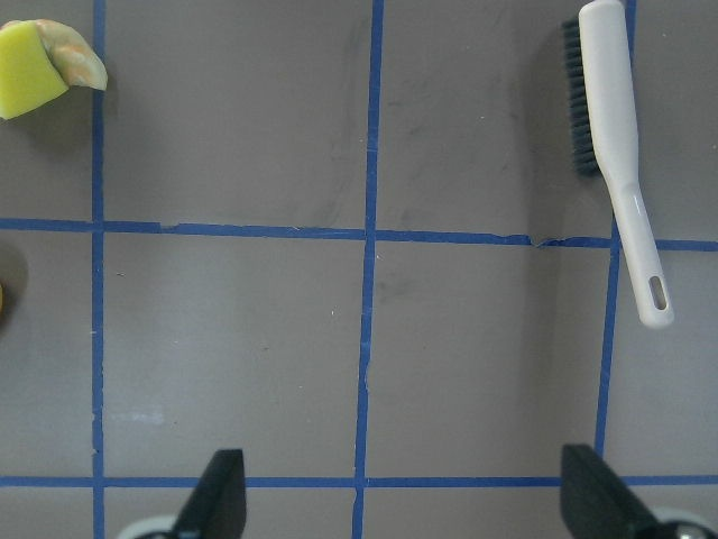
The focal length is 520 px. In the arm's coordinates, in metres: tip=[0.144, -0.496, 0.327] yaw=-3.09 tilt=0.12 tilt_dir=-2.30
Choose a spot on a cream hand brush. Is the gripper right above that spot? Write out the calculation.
Cream hand brush: at (617, 147)
Spot straight below the gripper: (349, 325)
Offset right in the image ≈ 0.223 m
Offset up in the image ≈ 0.151 m
Image right, in the arm's axes = (cos(yaw), sin(yaw)) = (cos(-3.09), sin(-3.09)) = (-0.999, -0.052)
Image up, in the arm's axes = (-sin(yaw), cos(yaw)) = (0.052, -0.999)
Move = offset right × image right + offset up × image up = 0.223 × (-0.999, -0.052) + 0.151 × (0.052, -0.999) = (-0.215, -0.162) m
New position = tip + move = (0.144, -0.496) + (-0.215, -0.162) = (-0.071, -0.658) m
Length of the move = √((-0.215)² + (-0.162)²) = 0.269 m
Lined up (within 0.02 m)? 0.269 ≥ 0.02, so no
